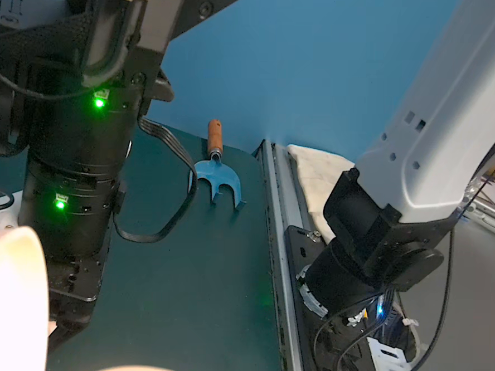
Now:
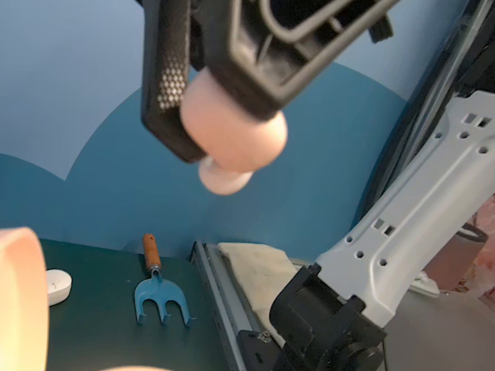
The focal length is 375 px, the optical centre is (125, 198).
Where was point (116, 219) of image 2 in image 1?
[185, 101]
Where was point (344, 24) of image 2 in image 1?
moved
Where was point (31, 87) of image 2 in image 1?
out of view
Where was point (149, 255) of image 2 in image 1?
[212, 140]
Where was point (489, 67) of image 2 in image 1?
moved
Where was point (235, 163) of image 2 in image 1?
moved
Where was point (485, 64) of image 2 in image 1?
moved
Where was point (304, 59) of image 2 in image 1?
moved
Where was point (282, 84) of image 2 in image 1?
moved
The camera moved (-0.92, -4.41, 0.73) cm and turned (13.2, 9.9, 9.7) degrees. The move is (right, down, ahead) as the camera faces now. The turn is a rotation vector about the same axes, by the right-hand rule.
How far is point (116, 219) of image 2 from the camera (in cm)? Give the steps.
Match in image 1: (185, 101)
Lens distortion: small, but non-square pixels can throw off triangulation
Depth ~ 65.3 cm
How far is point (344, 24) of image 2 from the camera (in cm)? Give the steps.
Match in image 1: it moved, so can't triangulate
Depth ~ 8.7 cm
